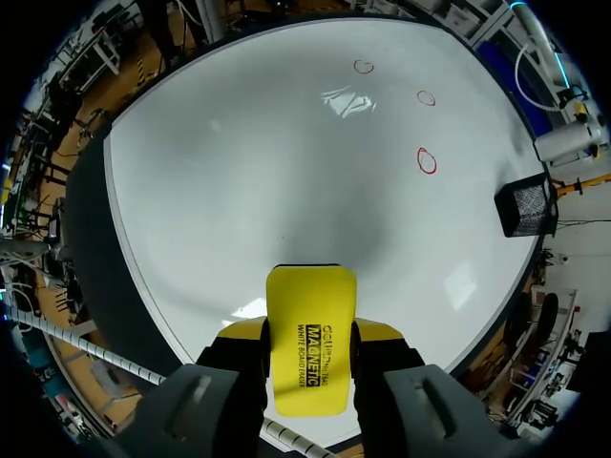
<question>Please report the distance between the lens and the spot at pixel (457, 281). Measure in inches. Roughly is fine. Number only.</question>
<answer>7</answer>
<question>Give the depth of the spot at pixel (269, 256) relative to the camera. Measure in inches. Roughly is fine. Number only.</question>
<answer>7</answer>
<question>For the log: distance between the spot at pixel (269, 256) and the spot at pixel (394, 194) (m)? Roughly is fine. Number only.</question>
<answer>0.14</answer>
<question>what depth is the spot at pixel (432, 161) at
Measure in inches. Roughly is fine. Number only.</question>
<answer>8</answer>
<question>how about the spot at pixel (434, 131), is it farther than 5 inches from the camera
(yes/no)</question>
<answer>Yes.</answer>
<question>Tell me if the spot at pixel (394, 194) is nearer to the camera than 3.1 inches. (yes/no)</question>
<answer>No.</answer>
